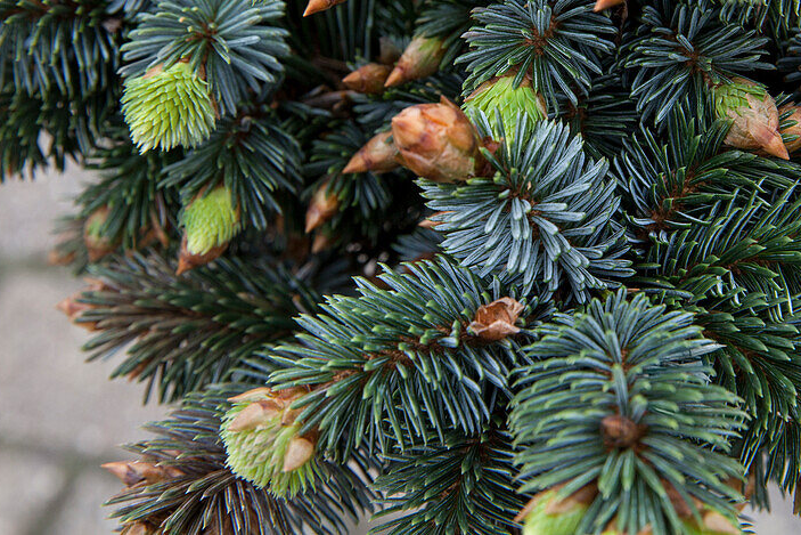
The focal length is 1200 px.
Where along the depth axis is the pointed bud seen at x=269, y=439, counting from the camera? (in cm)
17
